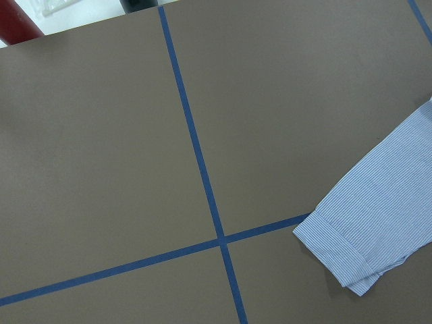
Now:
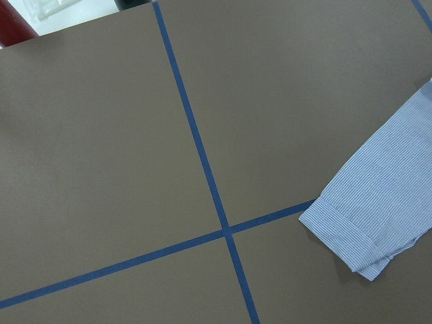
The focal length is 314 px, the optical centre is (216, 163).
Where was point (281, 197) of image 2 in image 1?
[277, 209]
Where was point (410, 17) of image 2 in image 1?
[414, 34]
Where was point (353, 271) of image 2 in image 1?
[343, 285]
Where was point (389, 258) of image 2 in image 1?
[378, 275]
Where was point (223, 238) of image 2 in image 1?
[218, 247]
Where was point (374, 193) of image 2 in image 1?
[368, 210]
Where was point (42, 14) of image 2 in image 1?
[46, 10]
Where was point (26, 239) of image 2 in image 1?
[25, 239]
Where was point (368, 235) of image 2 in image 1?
[359, 251]
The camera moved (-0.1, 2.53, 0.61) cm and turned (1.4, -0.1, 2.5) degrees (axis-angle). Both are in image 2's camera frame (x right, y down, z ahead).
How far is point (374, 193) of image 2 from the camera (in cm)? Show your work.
Same point in image 1: (368, 210)
Lens distortion: small
Corrected for the turn = (368, 210) rotated by (-1.4, 0.1, -2.5) degrees = (371, 211)
Parallax in y = 211 - 193 = 18 px
Pixels from centre = 211 - 163 = 48 px
Depth = (focal length * move down - pixels from centre * move ahead) / parallax = (314 * 2.53 - 48 * 0.61) / 18 = (794.42 - 29.28) / 18 = 765.14 / 18 = 42.5 cm
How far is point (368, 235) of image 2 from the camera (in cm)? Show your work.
Same point in image 1: (359, 251)
Lens distortion: small
Corrected for the turn = (359, 251) rotated by (-1.4, 0.1, -2.5) degrees = (365, 253)
Parallax in y = 253 - 235 = 18 px
Pixels from centre = 253 - 163 = 90 px
Depth = (focal length * move down - pixels from centre * move ahead) / parallax = (314 * 2.53 - 90 * 0.61) / 18 = (794.42 - 54.9) / 18 = 739.52 / 18 = 41.1 cm
